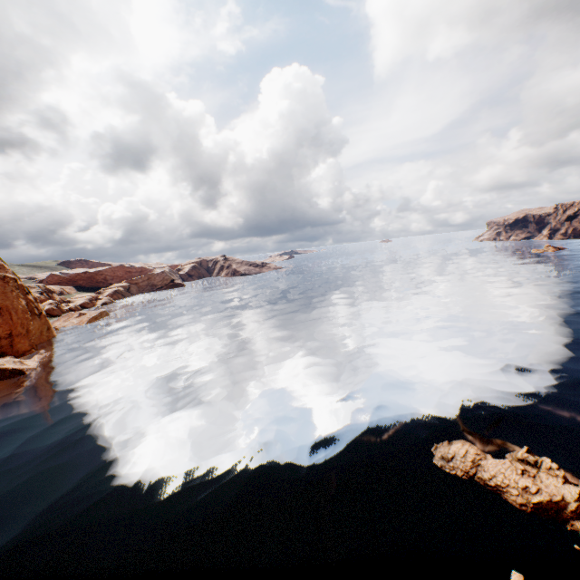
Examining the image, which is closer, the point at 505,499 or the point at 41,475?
the point at 505,499

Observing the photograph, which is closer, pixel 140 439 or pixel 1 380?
pixel 140 439

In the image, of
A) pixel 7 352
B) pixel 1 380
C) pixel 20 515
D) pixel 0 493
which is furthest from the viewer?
pixel 7 352

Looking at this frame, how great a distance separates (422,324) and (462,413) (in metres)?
19.4

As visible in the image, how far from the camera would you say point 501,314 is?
37.1 metres

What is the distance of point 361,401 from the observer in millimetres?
21625

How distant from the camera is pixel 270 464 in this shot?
16469 millimetres

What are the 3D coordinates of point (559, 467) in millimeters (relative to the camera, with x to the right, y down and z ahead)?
(13110, 8615, 14102)

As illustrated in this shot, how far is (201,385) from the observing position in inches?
1083

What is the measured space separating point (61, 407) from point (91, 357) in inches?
595

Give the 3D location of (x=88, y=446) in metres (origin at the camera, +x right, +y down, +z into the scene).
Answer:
(-14.10, 10.93, 20.28)

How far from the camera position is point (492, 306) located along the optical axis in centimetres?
4106

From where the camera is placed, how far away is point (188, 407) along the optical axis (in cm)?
2384

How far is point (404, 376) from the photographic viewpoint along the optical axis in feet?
80.4

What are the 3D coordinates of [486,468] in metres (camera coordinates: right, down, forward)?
(9.39, 8.52, 13.88)

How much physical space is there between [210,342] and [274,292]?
124 ft

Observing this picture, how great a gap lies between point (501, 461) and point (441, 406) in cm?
590

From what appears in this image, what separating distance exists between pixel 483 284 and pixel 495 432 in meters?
47.9

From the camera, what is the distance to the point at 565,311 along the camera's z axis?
3553 centimetres

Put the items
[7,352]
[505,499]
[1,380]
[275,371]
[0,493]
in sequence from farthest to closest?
1. [7,352]
2. [1,380]
3. [275,371]
4. [0,493]
5. [505,499]

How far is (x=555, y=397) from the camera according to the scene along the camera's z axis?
19.4 m

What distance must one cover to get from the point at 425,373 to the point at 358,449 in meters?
11.0
